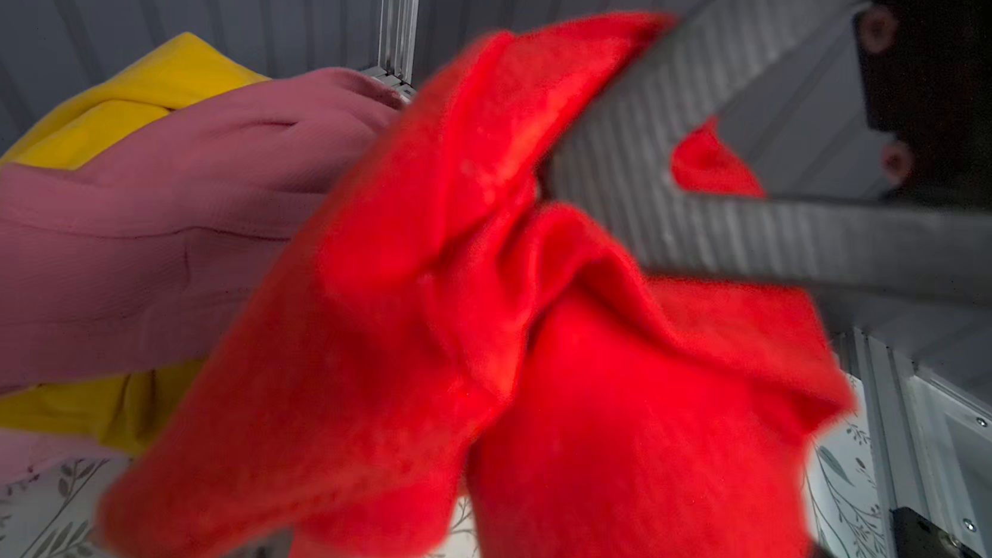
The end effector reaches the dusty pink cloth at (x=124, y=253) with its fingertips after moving 5.4 in left, 0.8 in up and 2.9 in forward.
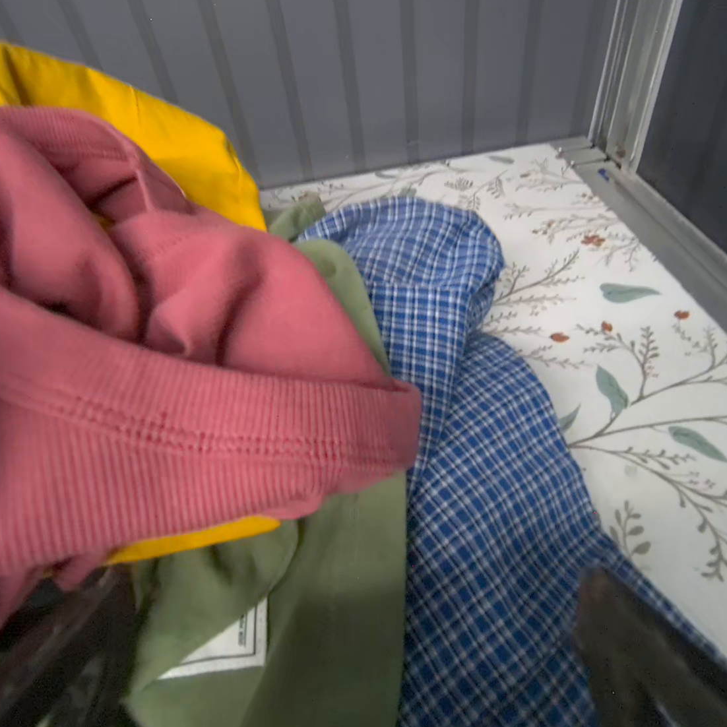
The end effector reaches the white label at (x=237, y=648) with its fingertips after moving 1.4 in left, 2.2 in down and 0.8 in forward.
